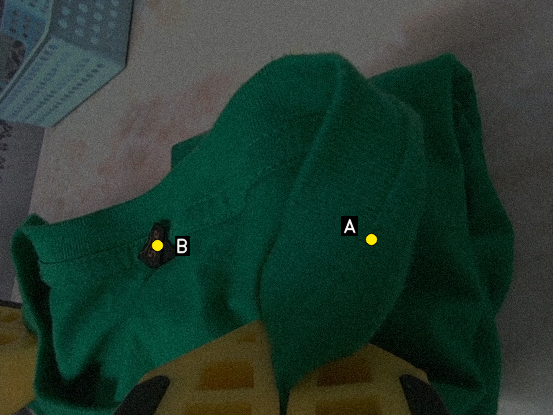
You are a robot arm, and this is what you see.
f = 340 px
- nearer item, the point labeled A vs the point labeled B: The point labeled A
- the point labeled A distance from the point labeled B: 3.4 in
